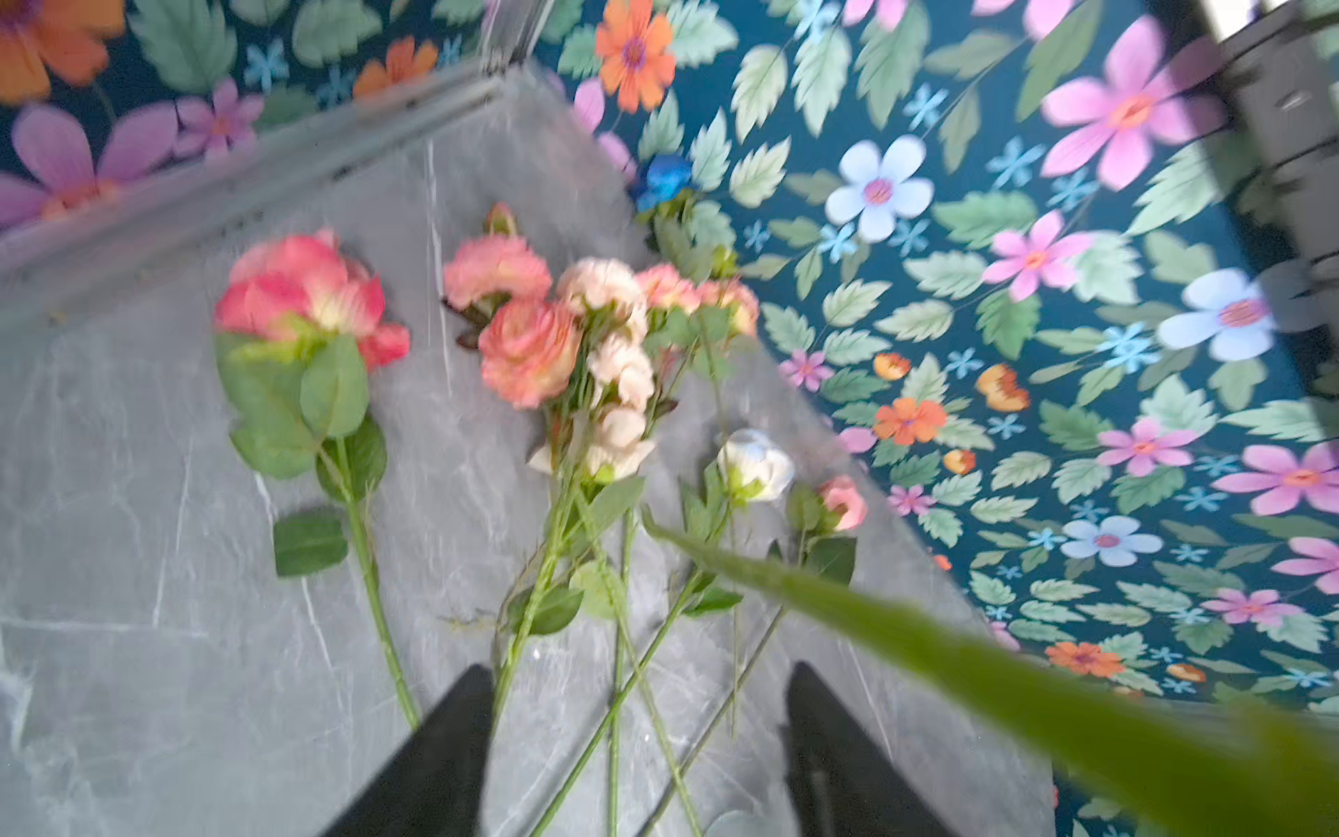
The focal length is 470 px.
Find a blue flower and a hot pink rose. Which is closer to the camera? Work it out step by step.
Blue flower: at (1015, 161), depth ≈ 38.0 cm
Hot pink rose: at (532, 335), depth ≈ 30.8 cm
Compare the depths: 30.8 < 38.0
Closer to the camera: hot pink rose
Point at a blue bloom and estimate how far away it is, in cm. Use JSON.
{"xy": [923, 106], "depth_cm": 38.4}
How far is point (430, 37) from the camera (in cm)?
40.6
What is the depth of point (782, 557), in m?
0.482
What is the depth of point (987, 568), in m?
0.672
